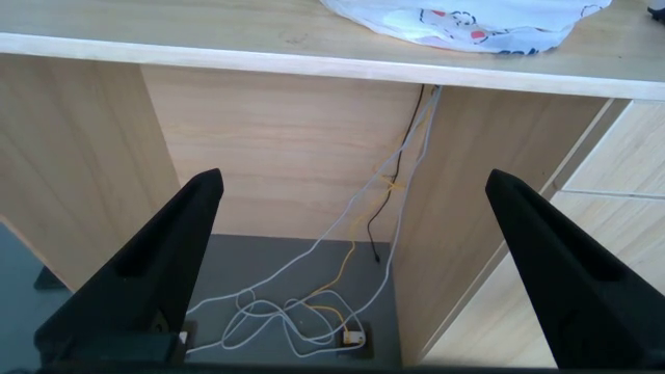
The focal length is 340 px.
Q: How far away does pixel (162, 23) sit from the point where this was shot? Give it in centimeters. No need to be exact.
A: Somewhere near 37 cm.
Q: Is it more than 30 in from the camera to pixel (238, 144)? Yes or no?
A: Yes
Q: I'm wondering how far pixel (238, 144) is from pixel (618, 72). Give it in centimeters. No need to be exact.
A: Close to 90 cm.
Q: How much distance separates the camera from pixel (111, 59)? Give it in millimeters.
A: Estimated at 343 mm.
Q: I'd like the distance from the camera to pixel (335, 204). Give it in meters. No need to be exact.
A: That's 1.23 m.
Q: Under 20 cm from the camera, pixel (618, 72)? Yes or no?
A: No
